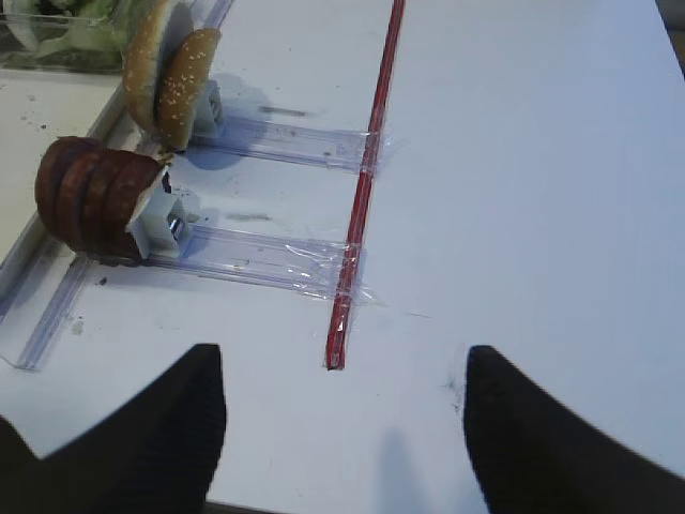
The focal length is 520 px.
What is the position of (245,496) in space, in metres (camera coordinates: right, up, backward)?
(-0.049, -0.125, -0.258)

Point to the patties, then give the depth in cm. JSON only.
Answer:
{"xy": [92, 197], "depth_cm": 29.2}

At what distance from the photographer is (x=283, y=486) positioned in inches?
10.28

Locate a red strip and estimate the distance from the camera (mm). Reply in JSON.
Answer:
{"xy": [364, 182], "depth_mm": 382}

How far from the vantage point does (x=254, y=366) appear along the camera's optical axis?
297 millimetres

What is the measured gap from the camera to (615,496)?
64 millimetres

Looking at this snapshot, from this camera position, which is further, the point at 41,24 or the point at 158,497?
the point at 41,24

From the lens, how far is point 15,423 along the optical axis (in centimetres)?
27.4

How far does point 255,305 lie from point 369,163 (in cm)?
14.3

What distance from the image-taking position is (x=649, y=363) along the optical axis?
1.005ft

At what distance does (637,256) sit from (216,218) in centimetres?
28.4

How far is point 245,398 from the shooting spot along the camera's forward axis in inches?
11.25

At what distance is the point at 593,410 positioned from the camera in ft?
0.95

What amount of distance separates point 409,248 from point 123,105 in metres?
0.25

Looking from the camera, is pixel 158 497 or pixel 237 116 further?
pixel 237 116

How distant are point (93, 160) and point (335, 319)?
0.548 ft

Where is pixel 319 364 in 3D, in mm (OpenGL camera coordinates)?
(-15, -71, -299)

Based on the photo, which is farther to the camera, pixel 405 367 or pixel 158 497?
pixel 405 367

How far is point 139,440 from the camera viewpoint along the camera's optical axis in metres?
0.08
